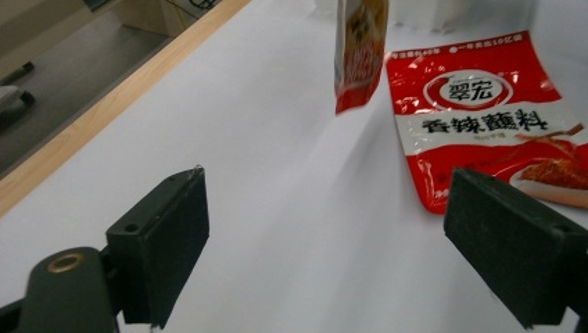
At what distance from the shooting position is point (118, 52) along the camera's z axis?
1.667m

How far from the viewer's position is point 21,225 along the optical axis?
306 millimetres

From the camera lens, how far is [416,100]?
1.061 feet

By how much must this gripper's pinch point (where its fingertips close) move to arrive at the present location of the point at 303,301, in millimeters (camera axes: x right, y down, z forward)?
(-3, 94, 112)

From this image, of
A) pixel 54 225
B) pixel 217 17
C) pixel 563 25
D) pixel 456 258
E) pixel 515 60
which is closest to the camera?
pixel 456 258

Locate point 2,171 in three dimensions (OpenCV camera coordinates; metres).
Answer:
(-1.218, 0.020, 1.246)

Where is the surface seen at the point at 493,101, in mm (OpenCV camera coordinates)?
(201, -65, 303)

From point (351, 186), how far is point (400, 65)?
176 mm

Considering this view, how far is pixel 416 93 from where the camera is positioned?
33.0 cm

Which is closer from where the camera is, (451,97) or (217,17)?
(451,97)

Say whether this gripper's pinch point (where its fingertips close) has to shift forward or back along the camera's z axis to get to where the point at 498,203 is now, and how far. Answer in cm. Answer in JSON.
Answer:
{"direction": "back", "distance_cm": 3.8}

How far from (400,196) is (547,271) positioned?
0.671ft

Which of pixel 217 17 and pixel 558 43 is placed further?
pixel 217 17

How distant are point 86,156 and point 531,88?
492 millimetres

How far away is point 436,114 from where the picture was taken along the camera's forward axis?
30.8cm

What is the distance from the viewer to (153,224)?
0.067m

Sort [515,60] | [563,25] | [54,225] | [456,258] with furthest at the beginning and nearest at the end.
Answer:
[563,25], [515,60], [54,225], [456,258]

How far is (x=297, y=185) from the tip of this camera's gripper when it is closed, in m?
0.173

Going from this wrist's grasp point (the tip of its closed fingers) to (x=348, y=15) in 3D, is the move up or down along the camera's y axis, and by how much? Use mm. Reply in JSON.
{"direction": "up", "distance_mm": 102}

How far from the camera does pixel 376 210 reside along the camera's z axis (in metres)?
0.259

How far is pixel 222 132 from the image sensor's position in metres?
0.341

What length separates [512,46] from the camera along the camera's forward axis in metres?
0.335

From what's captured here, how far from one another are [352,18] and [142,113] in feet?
0.987

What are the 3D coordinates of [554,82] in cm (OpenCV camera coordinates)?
(27.1, -8.7, 31.1)

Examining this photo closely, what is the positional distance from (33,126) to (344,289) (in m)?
1.726

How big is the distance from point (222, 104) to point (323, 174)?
163 mm

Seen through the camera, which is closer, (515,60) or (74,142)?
(515,60)
